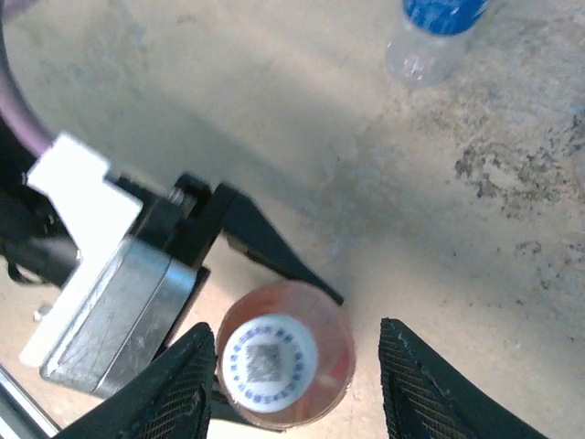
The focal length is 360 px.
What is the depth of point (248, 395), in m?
0.112
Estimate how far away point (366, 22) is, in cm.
37.1
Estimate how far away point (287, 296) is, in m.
0.167
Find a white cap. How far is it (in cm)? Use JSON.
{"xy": [271, 356], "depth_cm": 11.4}
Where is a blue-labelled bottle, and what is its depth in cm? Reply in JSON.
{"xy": [431, 29], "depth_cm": 27.3}
